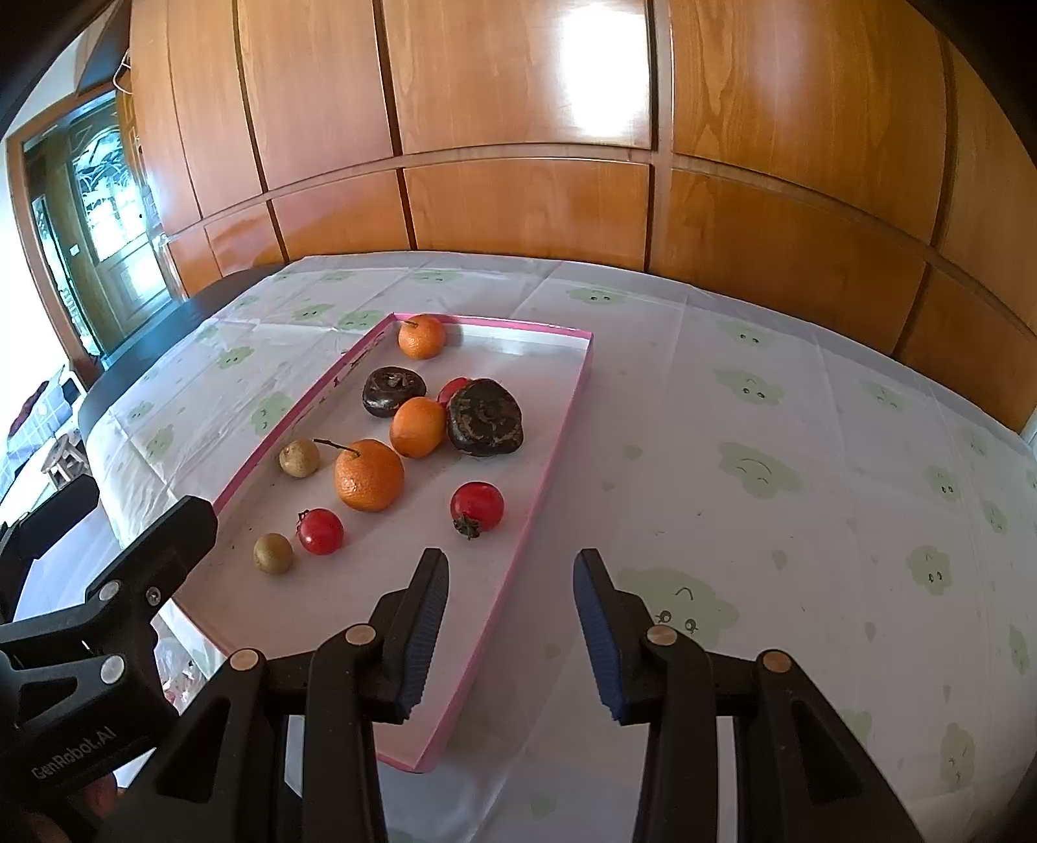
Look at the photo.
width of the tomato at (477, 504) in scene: 2.7 cm
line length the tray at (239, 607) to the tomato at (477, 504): 15.8 cm
